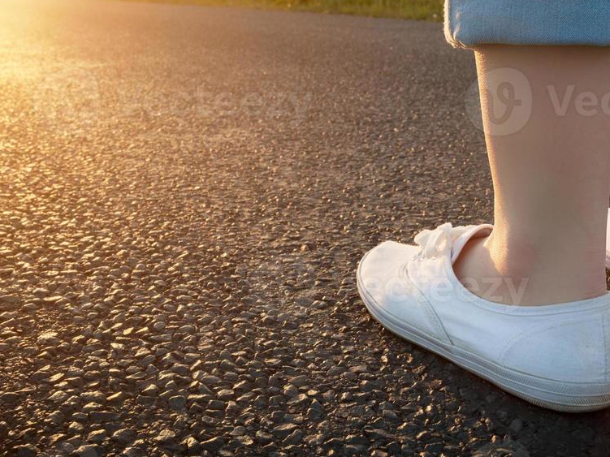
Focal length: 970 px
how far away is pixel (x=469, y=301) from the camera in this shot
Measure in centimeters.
Roughly 74.3 centimetres
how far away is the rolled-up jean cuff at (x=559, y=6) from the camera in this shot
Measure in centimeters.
Roughly 62.4 centimetres
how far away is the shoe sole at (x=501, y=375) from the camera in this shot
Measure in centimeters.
Roughly 70.8 centimetres
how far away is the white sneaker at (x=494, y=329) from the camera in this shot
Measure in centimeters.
Roughly 71.9 centimetres
